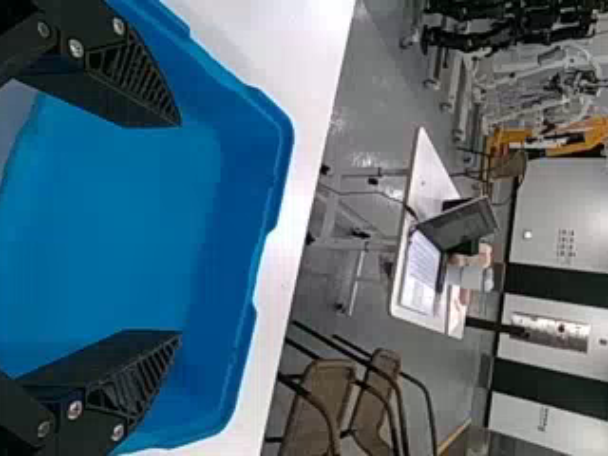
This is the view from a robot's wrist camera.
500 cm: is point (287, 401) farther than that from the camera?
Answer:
no
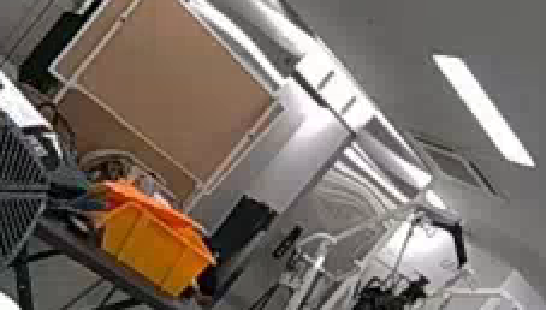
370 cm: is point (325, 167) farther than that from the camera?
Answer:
yes
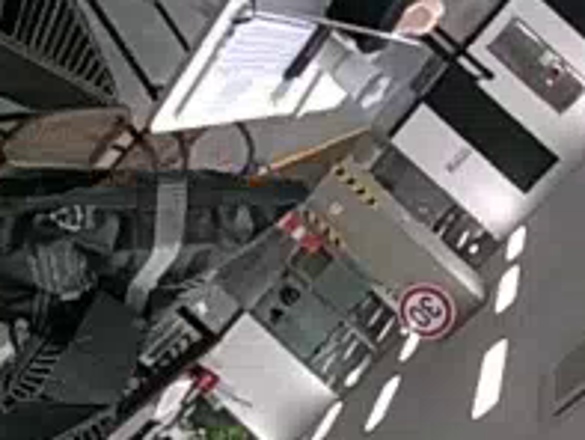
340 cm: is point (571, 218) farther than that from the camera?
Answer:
yes
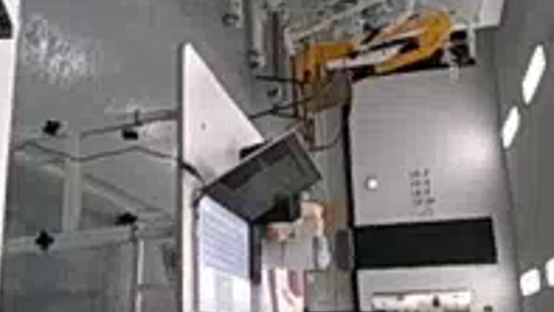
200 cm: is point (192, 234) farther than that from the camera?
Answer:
no
